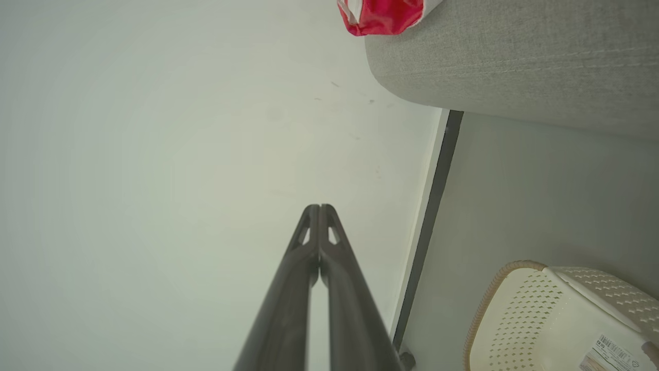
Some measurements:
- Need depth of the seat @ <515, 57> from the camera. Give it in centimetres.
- 16.0 centimetres
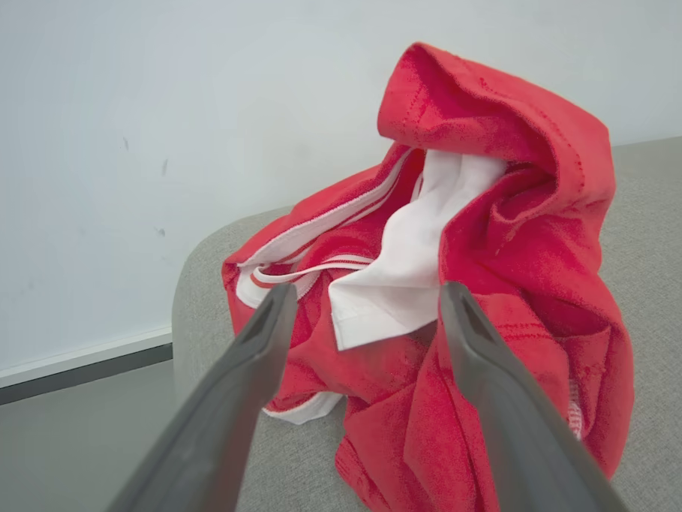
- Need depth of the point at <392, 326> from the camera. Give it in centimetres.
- 13.4 centimetres
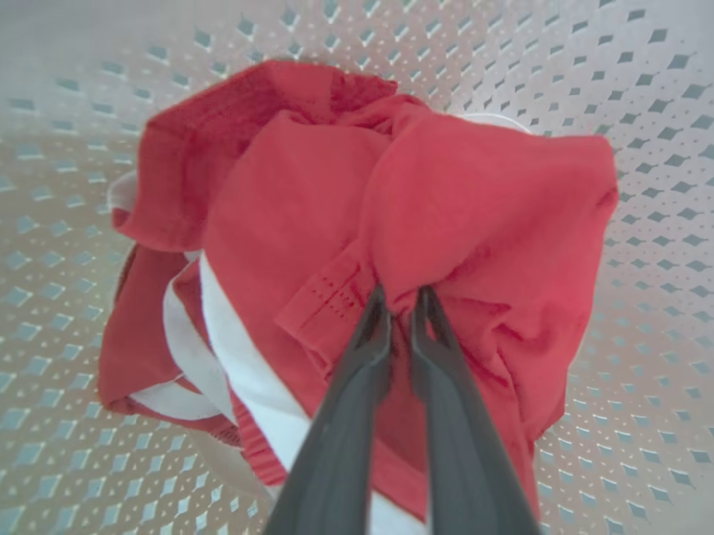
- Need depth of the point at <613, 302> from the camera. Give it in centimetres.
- 18.0 centimetres
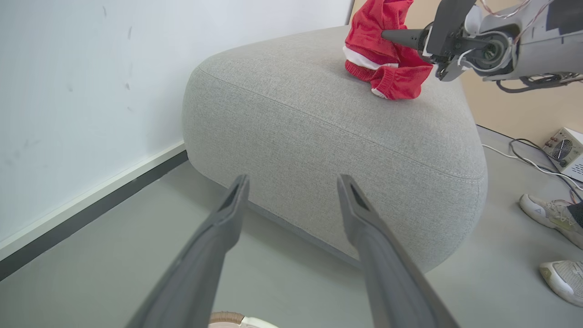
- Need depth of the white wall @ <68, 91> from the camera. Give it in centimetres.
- 33.0 centimetres
